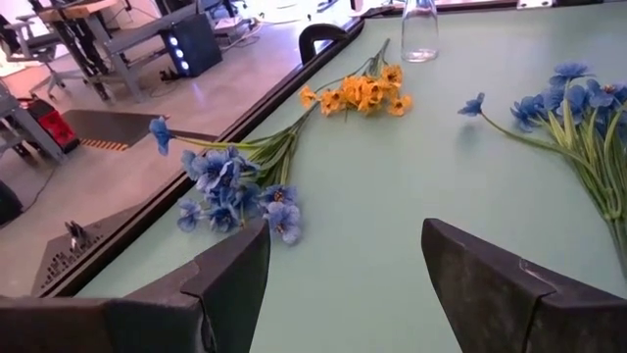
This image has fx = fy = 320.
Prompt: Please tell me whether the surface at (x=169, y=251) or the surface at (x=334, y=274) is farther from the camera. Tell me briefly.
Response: Probably the surface at (x=169, y=251).

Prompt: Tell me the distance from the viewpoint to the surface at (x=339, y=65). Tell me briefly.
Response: Looks like 0.55 meters.

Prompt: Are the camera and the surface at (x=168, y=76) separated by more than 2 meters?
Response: Yes

